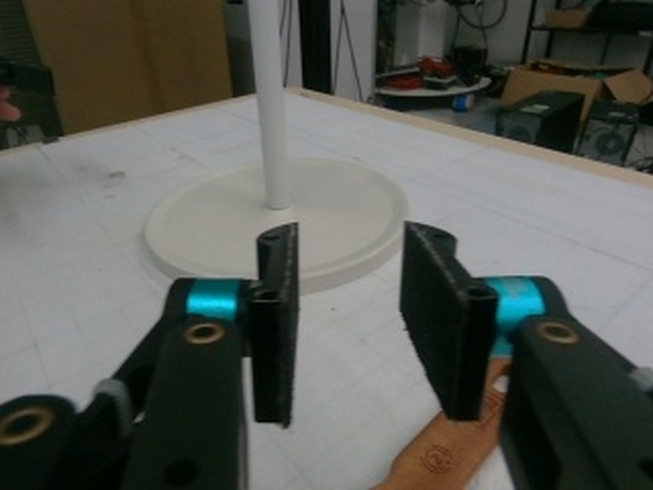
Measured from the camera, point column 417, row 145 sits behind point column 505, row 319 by 16.6 inches.
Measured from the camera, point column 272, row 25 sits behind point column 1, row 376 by 2.4 inches.
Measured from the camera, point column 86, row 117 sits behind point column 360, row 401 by 60.1 inches.
